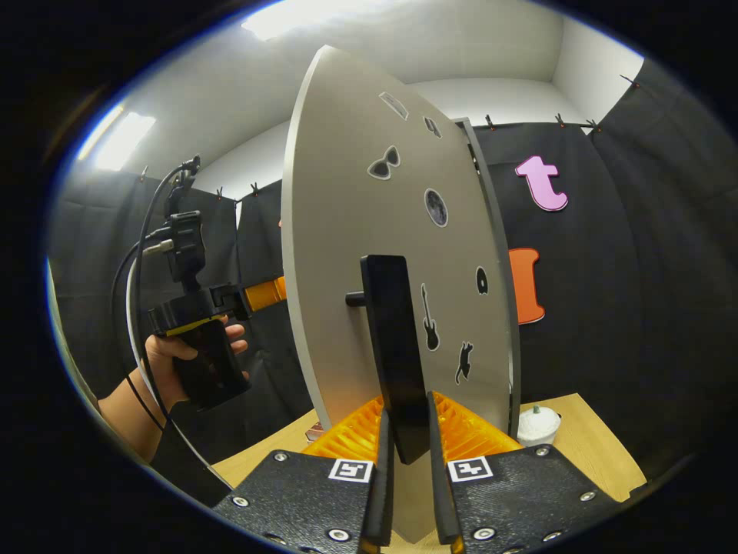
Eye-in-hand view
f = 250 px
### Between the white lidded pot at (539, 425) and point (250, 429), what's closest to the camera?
white lidded pot at (539, 425)

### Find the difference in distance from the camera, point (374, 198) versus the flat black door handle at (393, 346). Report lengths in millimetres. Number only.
41

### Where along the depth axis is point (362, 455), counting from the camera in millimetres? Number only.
72

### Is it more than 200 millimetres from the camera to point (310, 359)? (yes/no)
no

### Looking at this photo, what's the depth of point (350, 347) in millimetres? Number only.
123

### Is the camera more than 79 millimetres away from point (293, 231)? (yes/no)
yes

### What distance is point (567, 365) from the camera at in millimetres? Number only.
522

